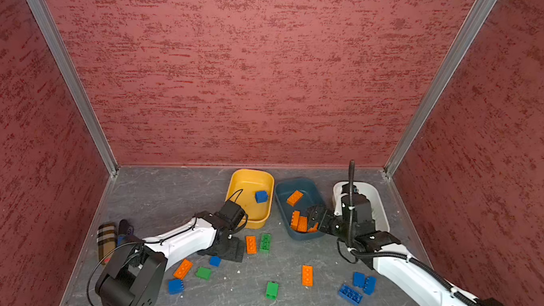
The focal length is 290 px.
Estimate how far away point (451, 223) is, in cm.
92.6
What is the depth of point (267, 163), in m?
1.26
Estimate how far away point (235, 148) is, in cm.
119.2
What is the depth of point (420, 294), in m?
0.51
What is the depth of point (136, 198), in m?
1.14
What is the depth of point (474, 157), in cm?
83.5
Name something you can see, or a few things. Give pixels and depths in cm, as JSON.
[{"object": "green lego upside down", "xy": [266, 238], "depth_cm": 100.3}, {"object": "orange lego stacked centre", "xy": [296, 214], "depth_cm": 104.8}, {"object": "orange lego", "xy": [183, 269], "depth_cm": 93.9}, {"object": "blue lego pair", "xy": [368, 284], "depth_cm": 89.7}, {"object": "blue lego", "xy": [175, 286], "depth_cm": 88.9}]
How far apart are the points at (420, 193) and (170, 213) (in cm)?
93.8
